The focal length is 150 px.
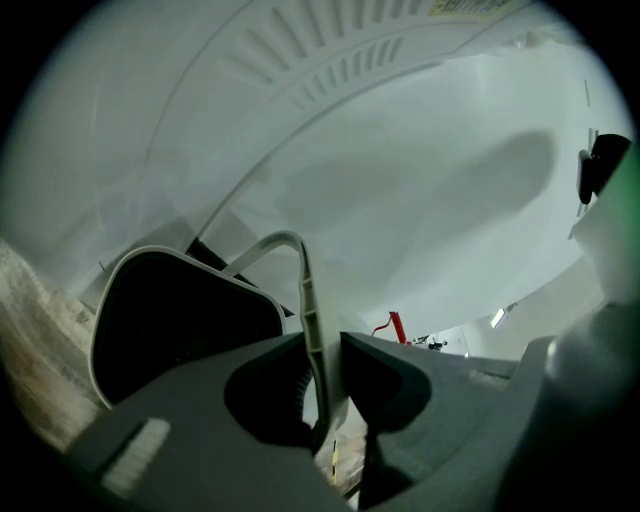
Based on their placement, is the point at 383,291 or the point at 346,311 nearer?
the point at 383,291

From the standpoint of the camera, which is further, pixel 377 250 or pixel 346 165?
pixel 377 250

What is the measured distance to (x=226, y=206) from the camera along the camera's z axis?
0.303 m

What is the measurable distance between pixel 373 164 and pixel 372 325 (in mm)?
602

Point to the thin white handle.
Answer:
(305,291)

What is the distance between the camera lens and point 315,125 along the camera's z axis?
19.1 centimetres

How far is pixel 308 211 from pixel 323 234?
0.203ft

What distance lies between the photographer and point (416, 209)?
10.31 inches

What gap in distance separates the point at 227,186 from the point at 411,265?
1.528ft

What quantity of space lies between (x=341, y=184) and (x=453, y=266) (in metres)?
0.374

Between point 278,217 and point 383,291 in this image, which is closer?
point 278,217

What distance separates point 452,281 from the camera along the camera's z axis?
0.377 metres

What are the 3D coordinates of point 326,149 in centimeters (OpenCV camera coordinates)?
(0.7, -17.6, 21.6)

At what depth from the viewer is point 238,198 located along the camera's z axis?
289mm

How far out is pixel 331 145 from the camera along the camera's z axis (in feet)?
0.692

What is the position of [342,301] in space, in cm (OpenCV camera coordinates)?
(6.9, 15.2, 49.6)

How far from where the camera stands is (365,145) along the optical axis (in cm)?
20.4

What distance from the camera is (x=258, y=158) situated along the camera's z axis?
0.228m
